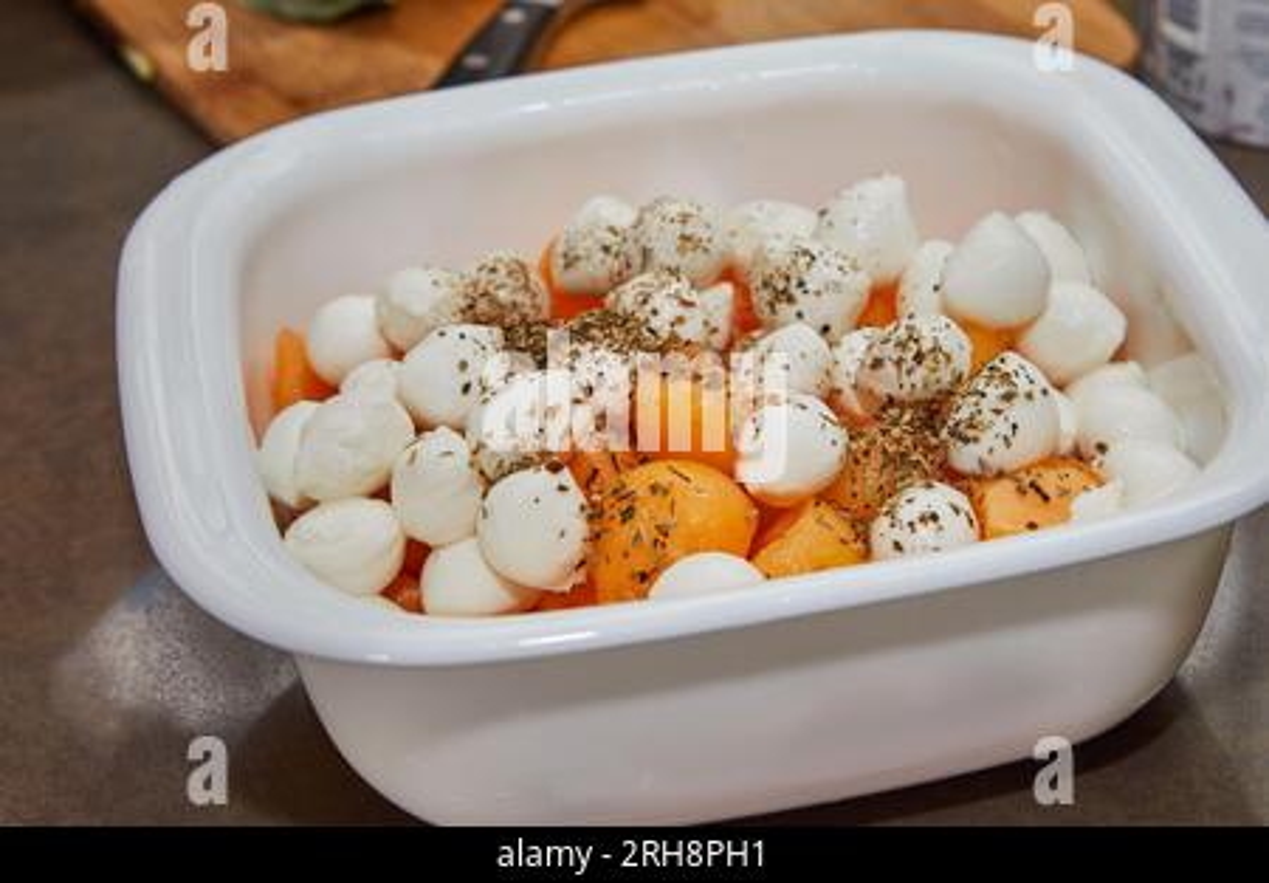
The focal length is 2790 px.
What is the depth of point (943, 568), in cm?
45.9
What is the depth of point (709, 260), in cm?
56.6
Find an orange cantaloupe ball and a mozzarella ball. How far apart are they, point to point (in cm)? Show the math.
Orange cantaloupe ball: at (664, 526), depth ≈ 49.3 cm
Mozzarella ball: at (678, 308), depth ≈ 53.9 cm
Offset across the image ≈ 4.1 cm
Depth offset = 53.9 - 49.3 = 4.6 cm
Straight-line distance = √(offset across the image² + depth offset²) = √(4.1² + 4.6²) = 6.2 cm
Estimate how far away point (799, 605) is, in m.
0.455
